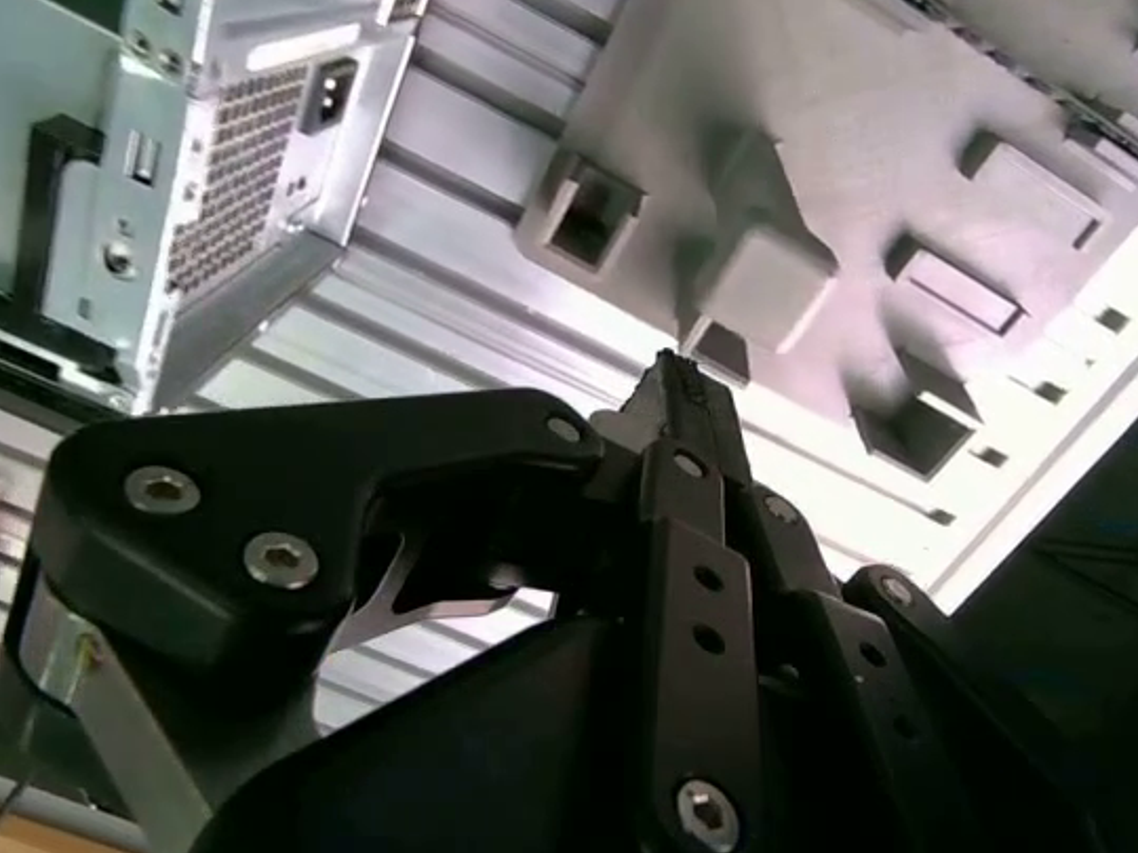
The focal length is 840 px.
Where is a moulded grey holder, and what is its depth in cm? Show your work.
Pixel: (934, 422)
Opposite edges: (885, 459), (951, 377)
Size in pixels = √((951 − 885)² + (459 − 377)²) = 105 px
Physical size ≈ 4.5 cm
Depth = focal length × physical size ÷ size in pixels = 840 × 4.5 ÷ 105 = 36.0 cm
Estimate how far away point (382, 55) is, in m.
0.311
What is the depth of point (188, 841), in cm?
6.9
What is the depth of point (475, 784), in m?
0.067
